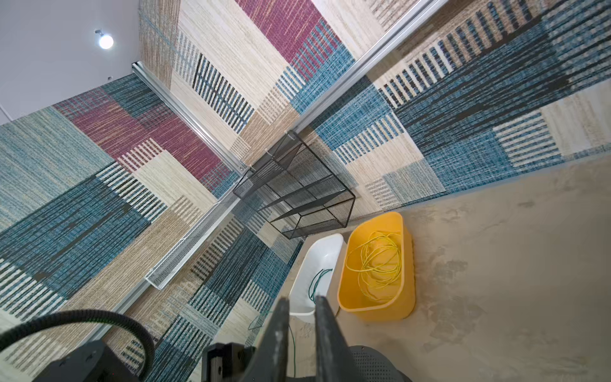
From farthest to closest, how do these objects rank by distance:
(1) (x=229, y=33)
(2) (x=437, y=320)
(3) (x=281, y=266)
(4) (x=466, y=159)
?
(3) (x=281, y=266), (1) (x=229, y=33), (4) (x=466, y=159), (2) (x=437, y=320)

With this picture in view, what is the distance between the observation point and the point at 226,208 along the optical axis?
2.713ft

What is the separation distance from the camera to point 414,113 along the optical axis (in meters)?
0.51

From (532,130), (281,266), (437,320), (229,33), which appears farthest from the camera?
(281,266)

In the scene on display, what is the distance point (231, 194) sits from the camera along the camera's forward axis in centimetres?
83.2

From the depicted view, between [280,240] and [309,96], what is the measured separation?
62.3 cm

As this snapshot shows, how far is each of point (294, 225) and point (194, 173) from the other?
472mm

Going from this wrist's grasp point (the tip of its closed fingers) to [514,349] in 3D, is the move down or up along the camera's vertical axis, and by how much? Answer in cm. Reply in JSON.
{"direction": "down", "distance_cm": 15.3}

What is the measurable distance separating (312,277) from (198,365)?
0.45 m

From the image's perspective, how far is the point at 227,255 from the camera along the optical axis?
83.9cm

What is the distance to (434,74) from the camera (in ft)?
1.44

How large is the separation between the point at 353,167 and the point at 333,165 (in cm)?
7.0

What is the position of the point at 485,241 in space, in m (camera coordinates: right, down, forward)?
(0.350, 0.095, 0.409)

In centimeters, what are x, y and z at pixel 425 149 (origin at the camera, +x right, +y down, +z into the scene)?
(31.3, -9.3, 54.4)

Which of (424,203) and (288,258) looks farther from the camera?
(288,258)

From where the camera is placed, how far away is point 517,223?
0.39m

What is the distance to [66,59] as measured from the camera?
60.0 centimetres

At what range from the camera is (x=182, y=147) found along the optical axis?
853 mm

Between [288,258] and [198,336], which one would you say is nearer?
[198,336]

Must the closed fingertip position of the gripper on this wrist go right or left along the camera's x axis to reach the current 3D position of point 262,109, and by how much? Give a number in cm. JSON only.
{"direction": "left", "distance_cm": 12.7}

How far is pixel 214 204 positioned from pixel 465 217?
2.538ft

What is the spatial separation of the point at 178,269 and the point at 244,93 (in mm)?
557

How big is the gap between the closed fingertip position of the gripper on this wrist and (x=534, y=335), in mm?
387

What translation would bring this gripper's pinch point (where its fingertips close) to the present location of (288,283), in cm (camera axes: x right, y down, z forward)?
(-5.2, 29.4, 73.8)

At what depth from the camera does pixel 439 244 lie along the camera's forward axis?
477 millimetres

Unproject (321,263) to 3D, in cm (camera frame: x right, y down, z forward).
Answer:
(6.6, 24.2, 74.1)
